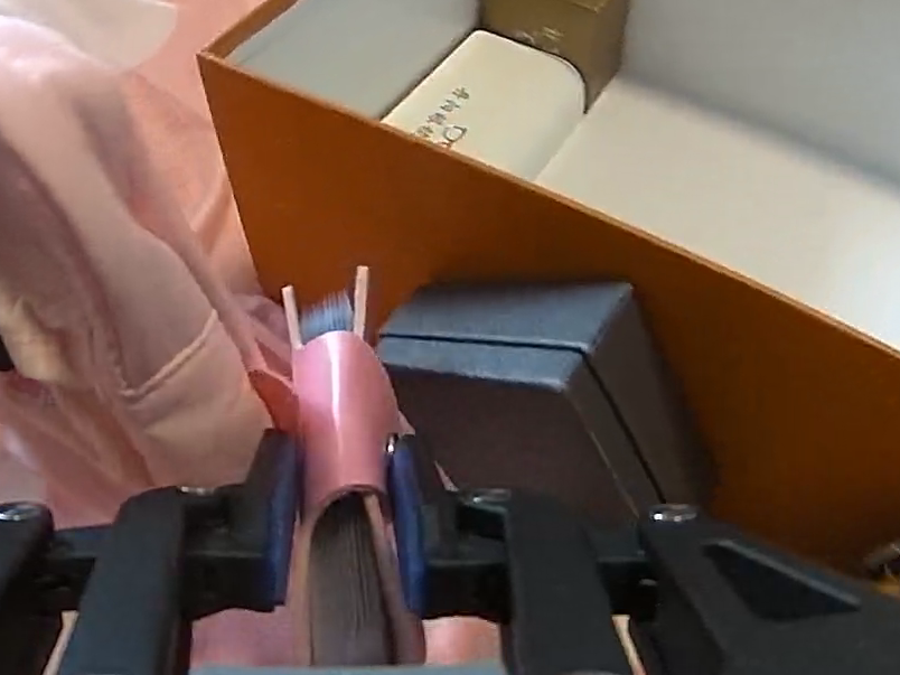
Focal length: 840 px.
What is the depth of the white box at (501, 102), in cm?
37.9
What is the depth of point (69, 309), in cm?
15.1
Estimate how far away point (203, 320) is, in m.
0.156
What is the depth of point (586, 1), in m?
0.353
